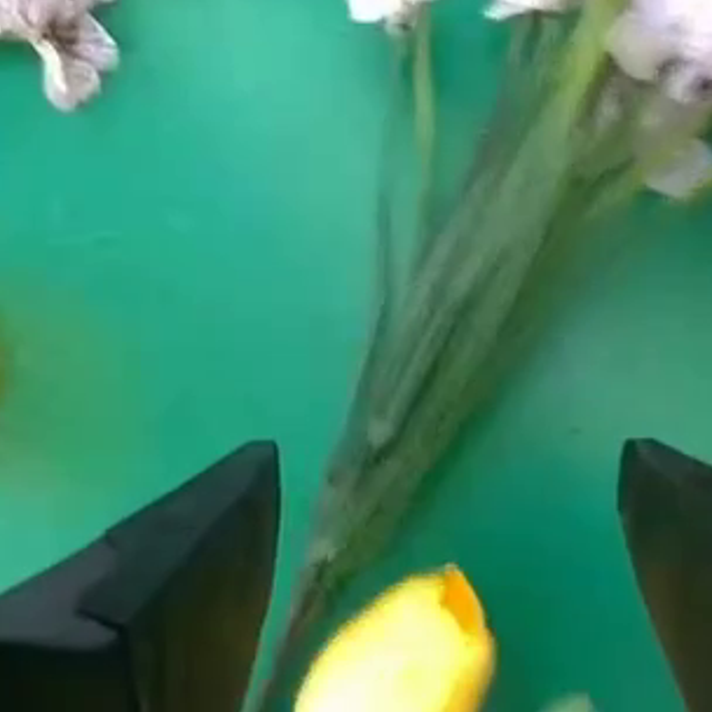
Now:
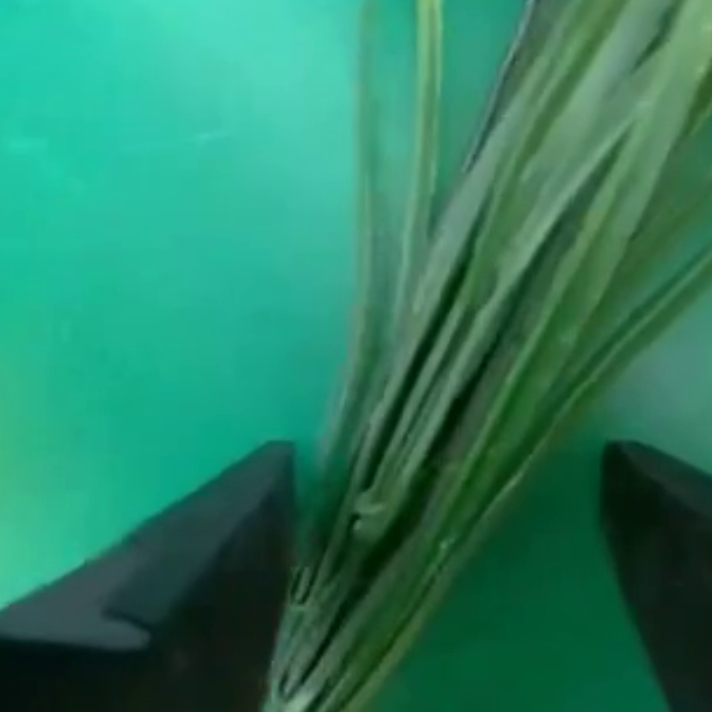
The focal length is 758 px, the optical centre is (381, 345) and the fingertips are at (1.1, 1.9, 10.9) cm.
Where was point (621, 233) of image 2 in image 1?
[521, 268]
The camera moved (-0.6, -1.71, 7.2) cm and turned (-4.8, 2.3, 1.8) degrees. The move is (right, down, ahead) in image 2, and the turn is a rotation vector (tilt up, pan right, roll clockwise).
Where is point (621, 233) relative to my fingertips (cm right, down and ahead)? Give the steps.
In image 1: (521, 268)
Lens distortion: small
With the camera's turn undone = (521, 268) rotated by (4.8, -2.3, -1.8) degrees = (488, 200)
Parallax in x = 488 - 621 = -133 px
Pixels from centre = 488 - 381 = 107 px
Depth = (focal length × move right - pixels from centre × move ahead) / parallax = (758 × (-0.6) - 107 × 7.2) / (-133) = (-454.8 - 770.4) / (-133) = -1225.2 / (-133) = 9.2 cm
Right of the camera = (x - centre x) × depth / focal length = (621 - 381) × 9.2 / 758 = 2.9 cm
Down from the camera = (y - centre y) × depth / focal length = (233 - 345) × 9.2 / 758 = -1.4 cm
From the fingertips = (right, down, depth) - fingertips = (2.9, -1.4, 9.2) - (1.1, 1.9, 10.9) = (1.8, -3.3, -1.7) cm
Is that point where the fingertips would close? no
